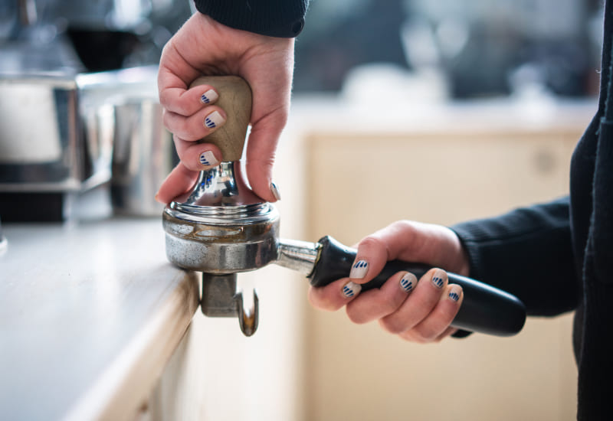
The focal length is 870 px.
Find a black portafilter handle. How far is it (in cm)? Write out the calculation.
Pixel: (474, 301)
Edge pixels: (319, 256), (525, 320)
Size in pixels = √((525 − 319)² + (320 − 256)²) = 216 px
True size ≈ 12.8 cm
Depth = focal length × true size / size in pixels = 870 × 12.8 / 216 = 51.6 cm
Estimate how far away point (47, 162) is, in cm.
57.8
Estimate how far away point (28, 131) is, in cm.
56.8
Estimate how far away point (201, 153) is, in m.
0.454
